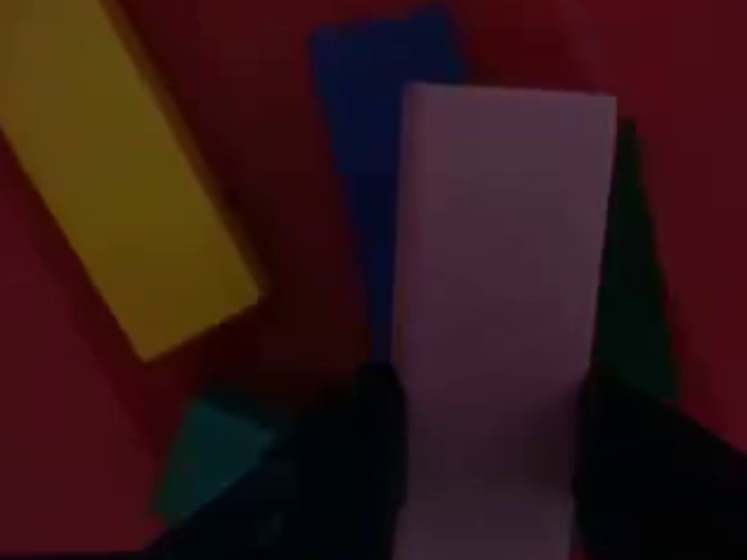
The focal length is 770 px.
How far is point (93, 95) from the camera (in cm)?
12.4
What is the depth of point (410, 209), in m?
0.094
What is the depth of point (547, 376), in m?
0.098
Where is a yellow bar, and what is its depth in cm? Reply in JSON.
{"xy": [81, 116], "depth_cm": 12.5}
